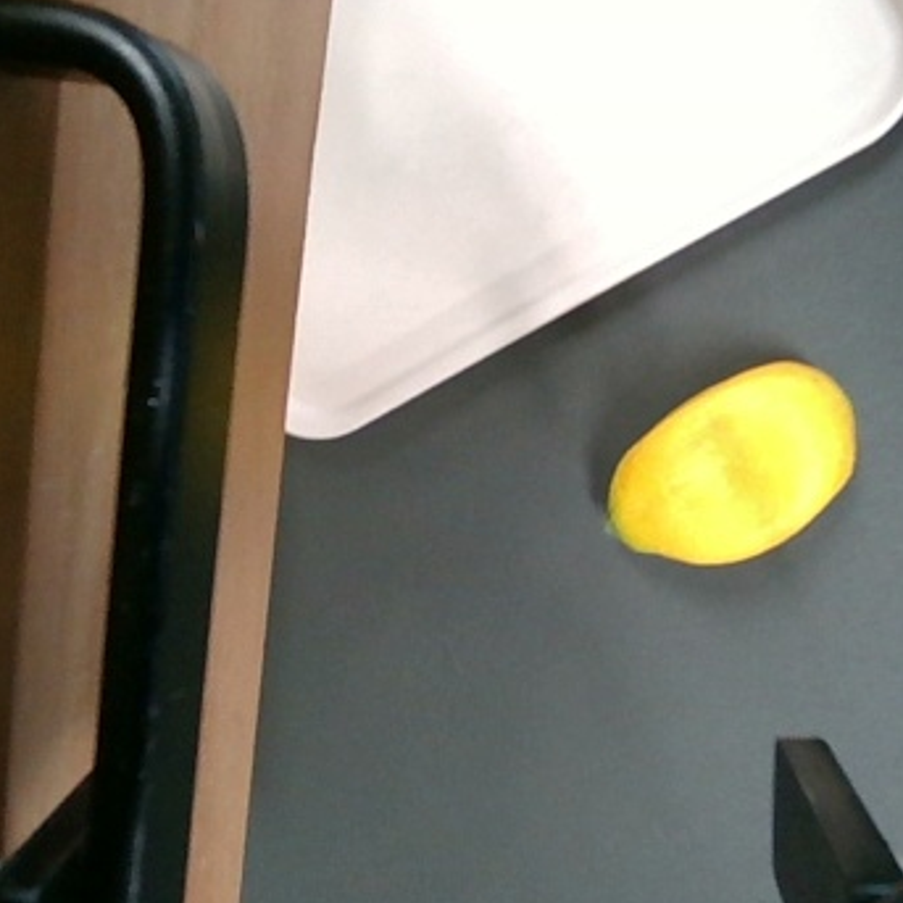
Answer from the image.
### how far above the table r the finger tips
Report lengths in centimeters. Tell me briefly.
I'd estimate 22.0cm.

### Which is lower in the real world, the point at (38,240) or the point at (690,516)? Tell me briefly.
The point at (690,516) is lower.

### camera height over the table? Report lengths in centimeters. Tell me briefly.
The camera is at 36.4cm.

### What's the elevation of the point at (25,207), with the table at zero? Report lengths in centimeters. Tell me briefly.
It's 24.4cm up.

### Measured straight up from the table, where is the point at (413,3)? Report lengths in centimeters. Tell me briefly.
Its height is 0.0cm.

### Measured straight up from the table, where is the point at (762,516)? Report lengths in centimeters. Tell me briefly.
Its height is 4.1cm.

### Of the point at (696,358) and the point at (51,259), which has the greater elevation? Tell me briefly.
It's the point at (51,259).

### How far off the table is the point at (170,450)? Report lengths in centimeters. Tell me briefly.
Its height is 26.9cm.

